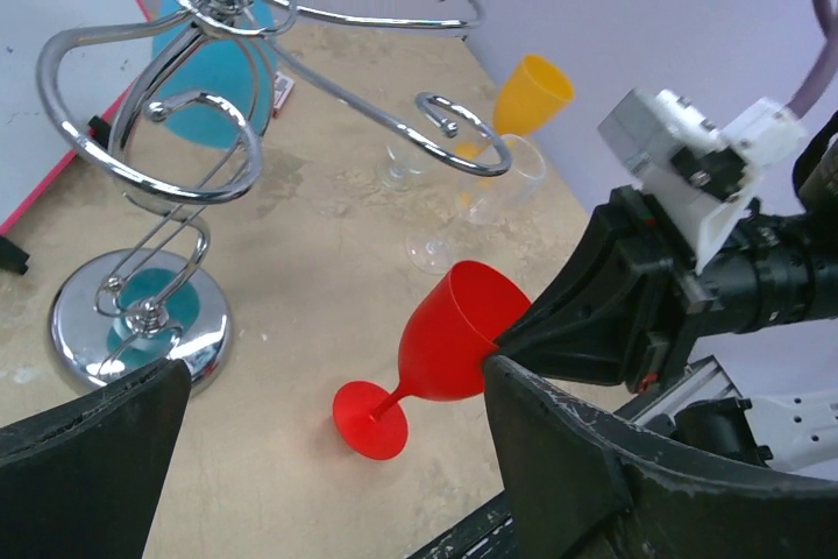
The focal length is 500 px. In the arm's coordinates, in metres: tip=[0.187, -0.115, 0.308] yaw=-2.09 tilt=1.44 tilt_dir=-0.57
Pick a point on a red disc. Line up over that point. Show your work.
Red disc: at (375, 436)
Where the gripper would land: (187, 523)
Error right in the picture: about 0.135 m
Error up in the picture: about 0.070 m
Picture right, in the arm's axes = (cos(yaw), sin(yaw)) = (cos(-2.09), sin(-2.09)) = (-0.496, -0.868)
Picture up, in the arm's axes = (-sin(yaw), cos(yaw)) = (0.868, -0.496)
Move = error right * picture right + error up * picture up = 0.135 * (-0.496, -0.868) + 0.070 * (0.868, -0.496) = (-0.006, -0.152) m
Target = tip + move = (0.187, -0.115) + (-0.006, -0.152) = (0.181, -0.267) m
Length of the move = sqrt((-0.006)^2 + (-0.152)^2) = 0.152 m
Lined up before the move (within 0.02 m)? 0.152 >= 0.02, so no
